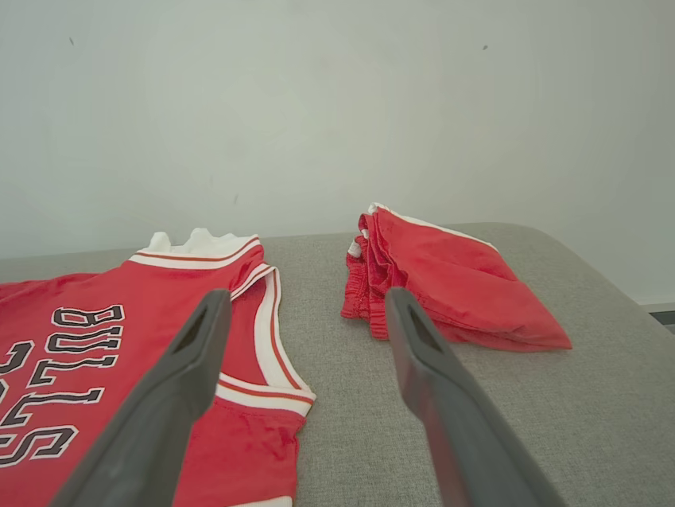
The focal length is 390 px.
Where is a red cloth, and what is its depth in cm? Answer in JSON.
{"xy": [407, 254], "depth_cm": 33.1}
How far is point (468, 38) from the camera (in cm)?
52.0
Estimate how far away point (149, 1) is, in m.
0.487
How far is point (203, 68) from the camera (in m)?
0.528
